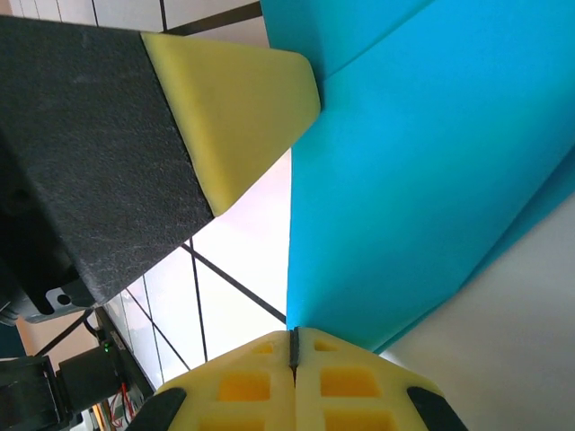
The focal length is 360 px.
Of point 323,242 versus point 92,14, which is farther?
point 92,14

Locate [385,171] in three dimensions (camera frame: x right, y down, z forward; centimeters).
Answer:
(2.1, -1.0, 7.6)

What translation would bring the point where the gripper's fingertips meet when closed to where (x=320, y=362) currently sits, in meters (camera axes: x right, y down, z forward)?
(0.005, -0.005, -0.021)

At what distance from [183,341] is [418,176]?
8.30 inches

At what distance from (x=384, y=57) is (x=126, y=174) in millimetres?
57

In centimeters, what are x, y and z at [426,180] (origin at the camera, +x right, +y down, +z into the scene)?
(2.7, -0.8, 6.9)

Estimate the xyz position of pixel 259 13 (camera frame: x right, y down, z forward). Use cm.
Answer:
(-0.8, -5.9, 10.0)

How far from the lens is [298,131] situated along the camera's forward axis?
0.274 feet

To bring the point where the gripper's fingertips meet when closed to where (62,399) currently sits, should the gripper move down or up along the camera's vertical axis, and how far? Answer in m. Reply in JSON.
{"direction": "down", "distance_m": 0.161}

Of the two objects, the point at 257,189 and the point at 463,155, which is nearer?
the point at 463,155

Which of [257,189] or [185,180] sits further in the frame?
[257,189]

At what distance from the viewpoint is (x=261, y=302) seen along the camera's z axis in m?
0.139

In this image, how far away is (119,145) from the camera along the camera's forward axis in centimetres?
6.5

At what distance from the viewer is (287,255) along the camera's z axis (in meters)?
0.118

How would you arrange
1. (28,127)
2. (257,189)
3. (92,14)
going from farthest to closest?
(92,14)
(257,189)
(28,127)

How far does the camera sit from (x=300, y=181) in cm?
10.1

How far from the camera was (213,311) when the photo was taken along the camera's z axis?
0.181m

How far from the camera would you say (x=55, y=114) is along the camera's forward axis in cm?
6.1

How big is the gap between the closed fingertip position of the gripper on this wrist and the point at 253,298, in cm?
5.3

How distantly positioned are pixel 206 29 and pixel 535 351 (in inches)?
5.14

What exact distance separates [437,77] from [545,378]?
59mm

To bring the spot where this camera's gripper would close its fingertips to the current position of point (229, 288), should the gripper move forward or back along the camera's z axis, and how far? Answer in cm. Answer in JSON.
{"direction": "forward", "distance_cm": 6.6}

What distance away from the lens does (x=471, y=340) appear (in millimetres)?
74

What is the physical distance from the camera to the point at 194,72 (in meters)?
0.064

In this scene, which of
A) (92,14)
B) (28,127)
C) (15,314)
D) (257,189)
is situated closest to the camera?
(28,127)

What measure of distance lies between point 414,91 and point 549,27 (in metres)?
0.022

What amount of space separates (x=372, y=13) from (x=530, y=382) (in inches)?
3.12
